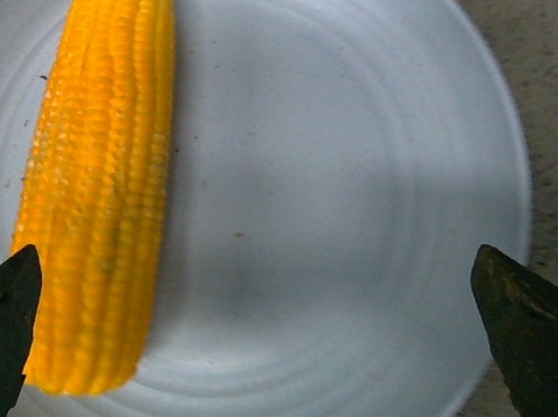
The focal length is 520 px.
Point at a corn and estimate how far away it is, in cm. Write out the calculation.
Location: (96, 171)
Edges: (27, 170), (166, 188)
Size in the image = √((166 − 27)² + (188 − 170)²) = 140 px
True size ≈ 4.8 cm
Depth = focal length × true size ÷ size in the image = 520 × 4.8 ÷ 140 = 17.8 cm
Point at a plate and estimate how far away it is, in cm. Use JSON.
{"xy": [351, 155], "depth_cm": 20.1}
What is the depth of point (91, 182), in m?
0.171
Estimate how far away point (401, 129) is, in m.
0.198
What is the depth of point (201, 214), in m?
0.205
